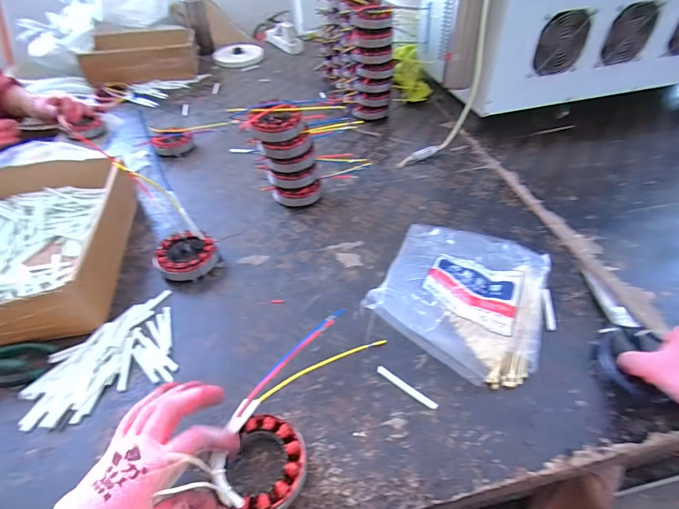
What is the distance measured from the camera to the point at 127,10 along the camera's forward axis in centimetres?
125.7

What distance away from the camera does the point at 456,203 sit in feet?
2.155

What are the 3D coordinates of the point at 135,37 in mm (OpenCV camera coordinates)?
(-680, -724, 1245)

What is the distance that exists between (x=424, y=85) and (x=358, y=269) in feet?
2.088

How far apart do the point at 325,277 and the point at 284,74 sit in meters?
0.872

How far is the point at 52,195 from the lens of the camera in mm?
629

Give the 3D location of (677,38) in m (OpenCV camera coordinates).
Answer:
(0.714, -0.457, 0.789)

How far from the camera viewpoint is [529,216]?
0.627 meters

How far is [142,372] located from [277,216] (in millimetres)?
322

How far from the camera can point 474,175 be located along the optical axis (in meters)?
0.716

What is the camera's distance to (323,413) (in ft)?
1.317

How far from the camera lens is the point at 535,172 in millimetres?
710

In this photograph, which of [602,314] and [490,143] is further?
[490,143]

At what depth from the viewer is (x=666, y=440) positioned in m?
0.370

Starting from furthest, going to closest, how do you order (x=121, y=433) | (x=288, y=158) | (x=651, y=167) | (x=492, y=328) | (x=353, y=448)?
(x=651, y=167) → (x=288, y=158) → (x=492, y=328) → (x=353, y=448) → (x=121, y=433)

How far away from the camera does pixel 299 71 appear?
46.93 inches

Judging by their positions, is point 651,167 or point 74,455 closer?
point 74,455

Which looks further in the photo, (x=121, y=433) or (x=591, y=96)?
(x=591, y=96)

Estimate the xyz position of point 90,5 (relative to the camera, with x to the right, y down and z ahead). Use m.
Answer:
(-0.811, -0.811, 1.213)

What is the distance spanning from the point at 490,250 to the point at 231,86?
897 millimetres

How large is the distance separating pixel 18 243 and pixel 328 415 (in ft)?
1.806

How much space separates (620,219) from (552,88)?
345 mm

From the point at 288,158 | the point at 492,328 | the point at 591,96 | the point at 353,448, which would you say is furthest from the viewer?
the point at 591,96
